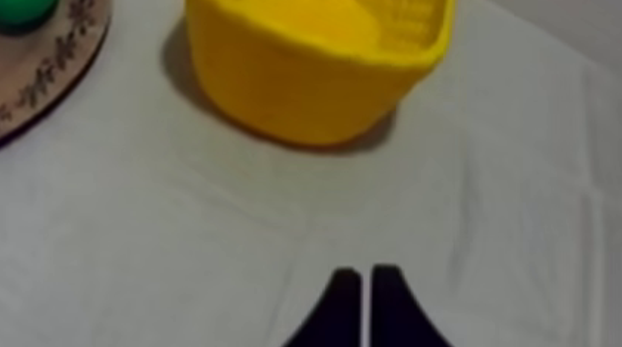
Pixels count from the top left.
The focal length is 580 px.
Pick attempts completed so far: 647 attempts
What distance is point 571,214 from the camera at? around 446 millimetres
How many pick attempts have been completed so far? 647 attempts
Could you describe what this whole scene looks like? A yellow basket sits on a pale, lightly creased cloth surface near the top of the view. At the upper left is part of a round plate or tray with a dark leafy pattern and something green on it. Two dark gripper fingertips poke in from the bottom edge.
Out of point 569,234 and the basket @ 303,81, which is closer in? the basket @ 303,81
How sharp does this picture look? It is quite soft and blurry, with little fine detail visible.
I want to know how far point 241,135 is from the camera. around 403 millimetres
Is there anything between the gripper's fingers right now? No, nothing
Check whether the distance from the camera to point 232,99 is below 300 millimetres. no
